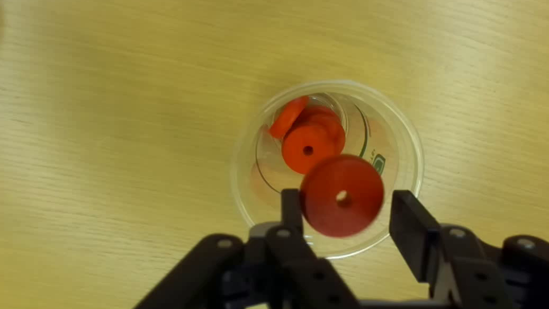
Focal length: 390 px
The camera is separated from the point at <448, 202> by 0.317 m.
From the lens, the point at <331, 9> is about 0.268 m away.
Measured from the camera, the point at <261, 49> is 0.277 m away.
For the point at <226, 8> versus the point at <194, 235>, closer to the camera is the point at <226, 8>.
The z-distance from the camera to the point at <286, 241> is 0.120 m.
